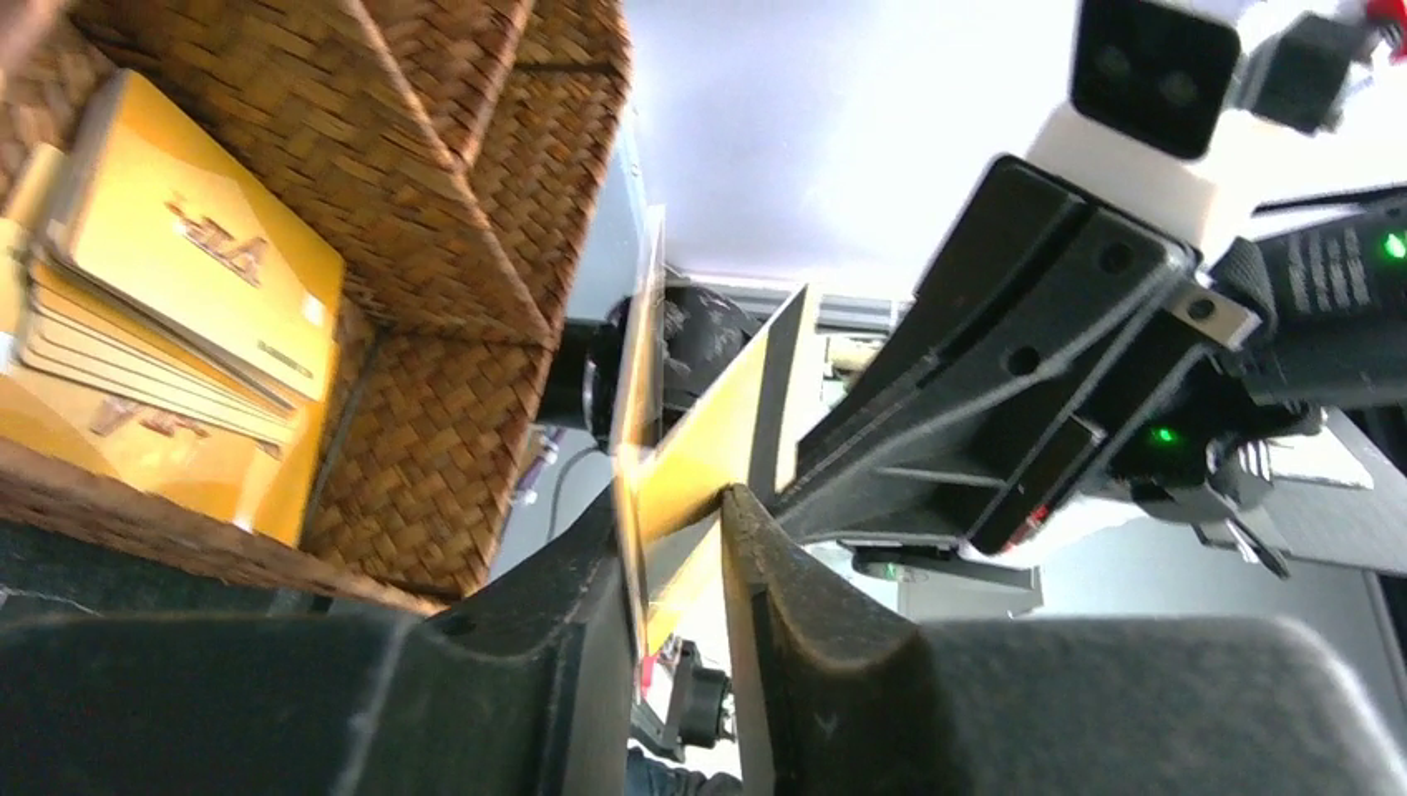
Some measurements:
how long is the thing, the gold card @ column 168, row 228 3.3 inches
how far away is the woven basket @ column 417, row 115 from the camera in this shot 7.0 inches
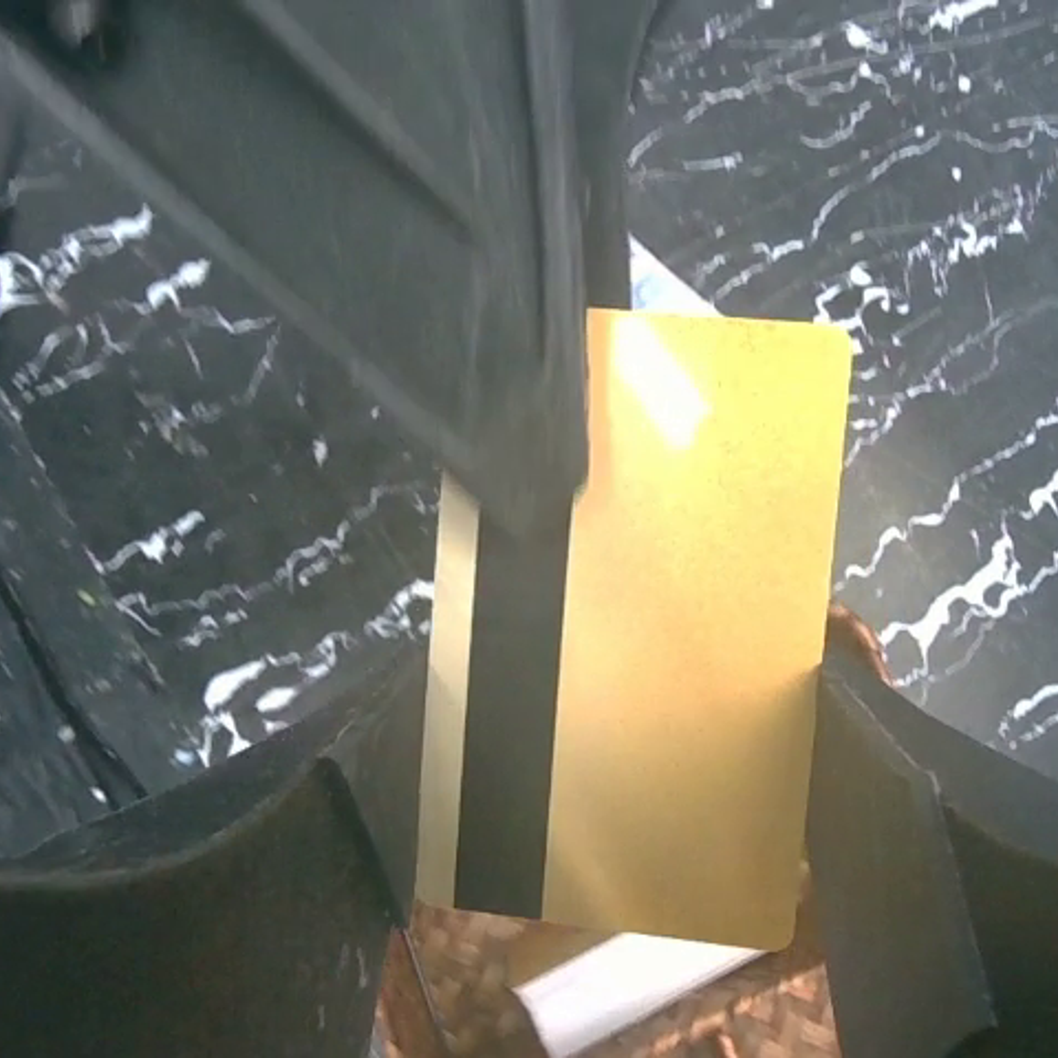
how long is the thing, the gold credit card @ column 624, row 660 3.3 inches
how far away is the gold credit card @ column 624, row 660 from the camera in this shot 5.1 inches
